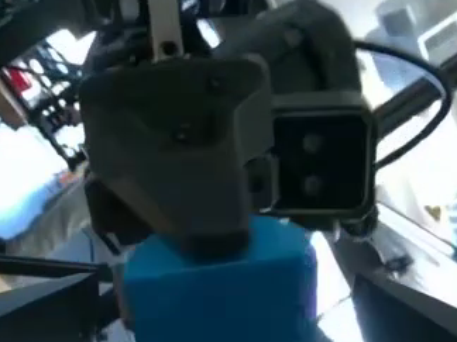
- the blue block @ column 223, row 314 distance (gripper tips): 13 mm
